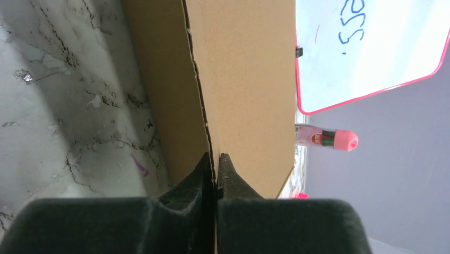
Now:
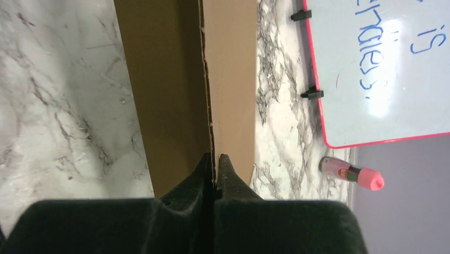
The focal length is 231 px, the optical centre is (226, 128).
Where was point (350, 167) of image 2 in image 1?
[323, 131]
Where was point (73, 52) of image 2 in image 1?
out of view
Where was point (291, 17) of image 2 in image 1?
out of view
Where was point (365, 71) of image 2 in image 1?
[345, 22]
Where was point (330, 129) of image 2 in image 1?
[306, 93]
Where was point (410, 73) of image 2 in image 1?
[384, 23]
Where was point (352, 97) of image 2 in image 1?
[330, 53]
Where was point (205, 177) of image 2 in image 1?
on the gripper
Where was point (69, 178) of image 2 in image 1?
out of view
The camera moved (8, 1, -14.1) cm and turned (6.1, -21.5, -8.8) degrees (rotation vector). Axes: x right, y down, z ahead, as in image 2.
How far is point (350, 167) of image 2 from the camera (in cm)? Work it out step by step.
In image 1: (323, 131)
Lens distortion: small
With the camera's turn undone = (323, 131) rotated by (-6.1, 21.5, 8.8) degrees = (449, 188)
Shift in x = 449 - 350 = 99 px
Pixels from centre = 449 - 226 = 223 px
Depth = (focal length * move right - pixels from centre * move ahead) / shift = (231 * 8 - 223 * (-14.1)) / 99 = (1848 - (-3144.3)) / 99 = 4992.3 / 99 = 50.4 cm
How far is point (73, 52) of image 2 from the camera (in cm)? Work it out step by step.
In image 1: out of view, so can't triangulate
Depth: about 24.8 cm
